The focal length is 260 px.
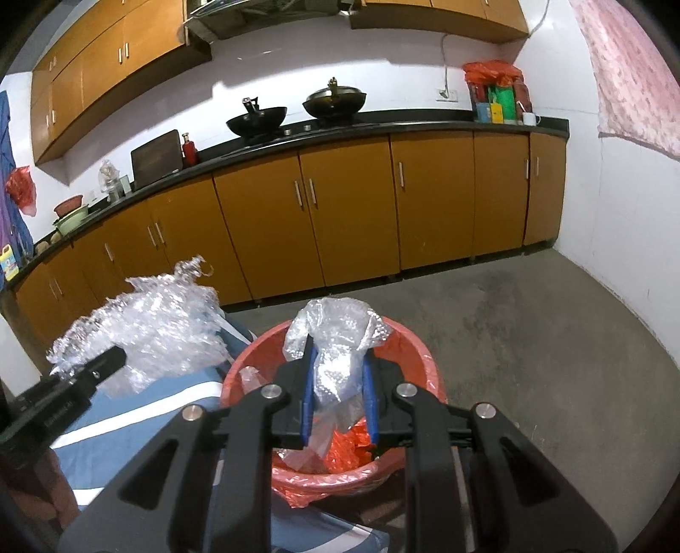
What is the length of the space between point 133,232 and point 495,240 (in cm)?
190.3

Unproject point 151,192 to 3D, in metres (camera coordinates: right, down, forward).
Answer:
(-0.862, -0.394, 0.931)

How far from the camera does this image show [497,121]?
45.90 inches

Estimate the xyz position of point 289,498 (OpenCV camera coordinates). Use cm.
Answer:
(-5.1, 22.7, 19.4)

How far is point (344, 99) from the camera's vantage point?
98.5 centimetres

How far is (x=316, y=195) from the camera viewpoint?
1047 mm

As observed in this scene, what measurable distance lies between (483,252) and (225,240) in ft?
4.324

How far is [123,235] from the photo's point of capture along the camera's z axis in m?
1.004

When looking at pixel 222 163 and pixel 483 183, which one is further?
pixel 483 183

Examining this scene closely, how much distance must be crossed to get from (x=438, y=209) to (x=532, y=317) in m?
0.657

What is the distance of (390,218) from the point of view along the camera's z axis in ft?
3.705

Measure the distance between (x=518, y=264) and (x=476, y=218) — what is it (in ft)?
1.382

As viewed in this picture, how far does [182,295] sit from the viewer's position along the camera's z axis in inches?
6.34

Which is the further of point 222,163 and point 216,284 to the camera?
point 216,284

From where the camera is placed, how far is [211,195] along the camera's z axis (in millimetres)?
990

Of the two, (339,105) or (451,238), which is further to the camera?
(451,238)

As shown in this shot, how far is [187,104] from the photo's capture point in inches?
46.24

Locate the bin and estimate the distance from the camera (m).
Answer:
[421,352], 0.315 m
